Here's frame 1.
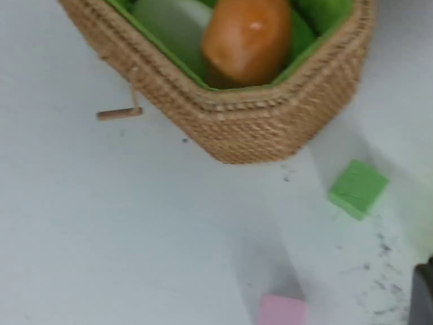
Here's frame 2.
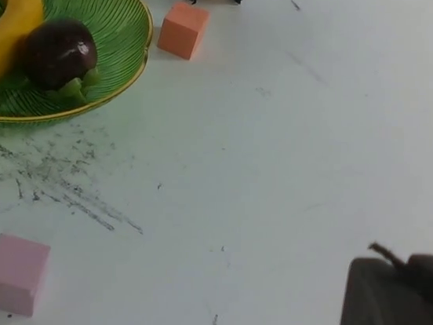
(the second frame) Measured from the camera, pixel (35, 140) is fifty-four centimetres away.
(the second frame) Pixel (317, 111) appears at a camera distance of sixty-five centimetres.
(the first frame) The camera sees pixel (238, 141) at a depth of thirty-nine centimetres.
